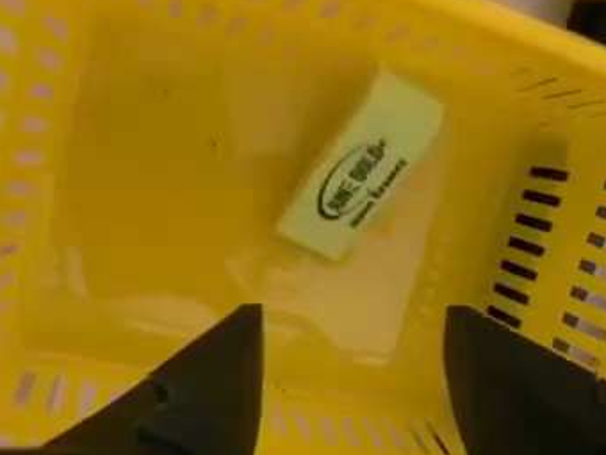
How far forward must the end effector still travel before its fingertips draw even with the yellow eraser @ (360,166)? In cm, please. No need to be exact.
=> 4 centimeters
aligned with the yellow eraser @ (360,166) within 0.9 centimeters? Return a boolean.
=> false
